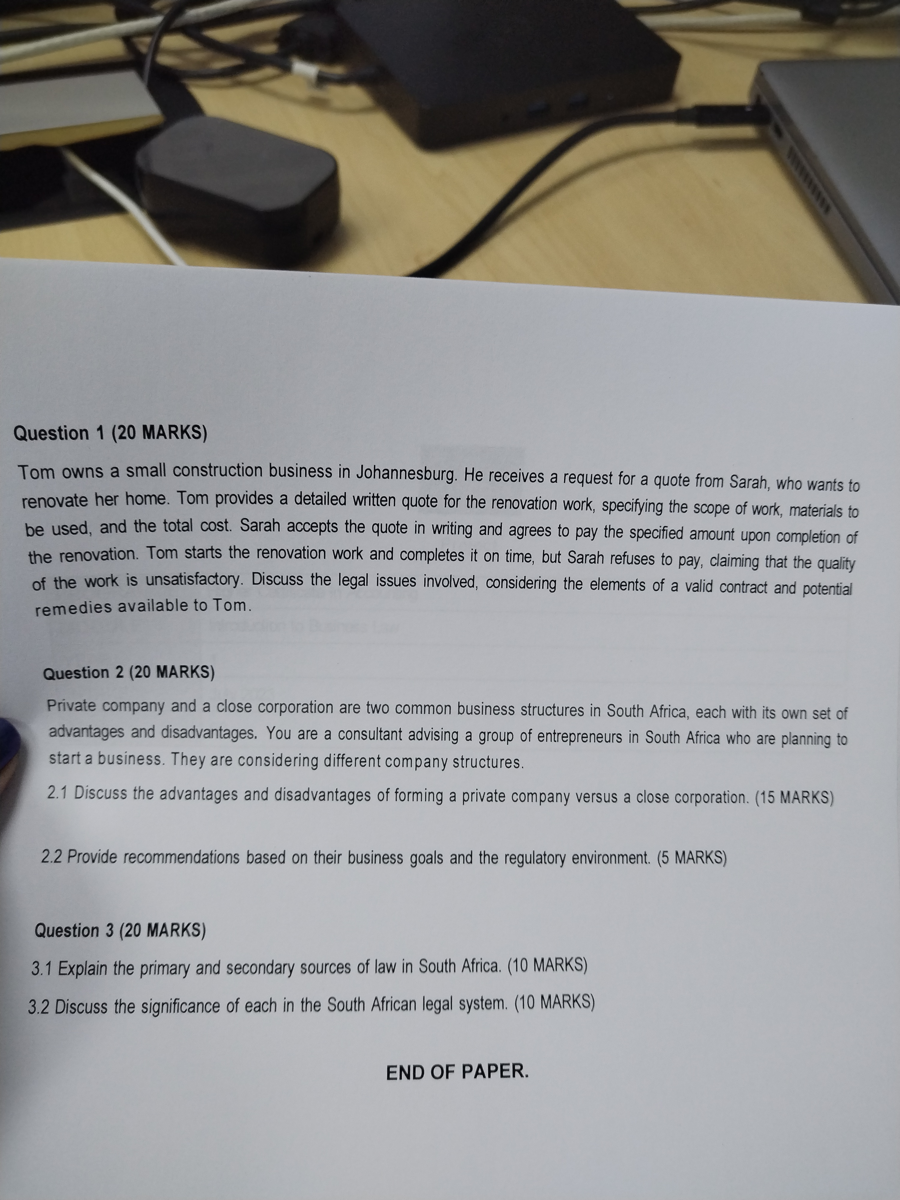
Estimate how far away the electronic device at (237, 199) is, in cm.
39.7
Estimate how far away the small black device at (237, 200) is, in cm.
39.7
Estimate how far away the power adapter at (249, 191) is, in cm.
39.7
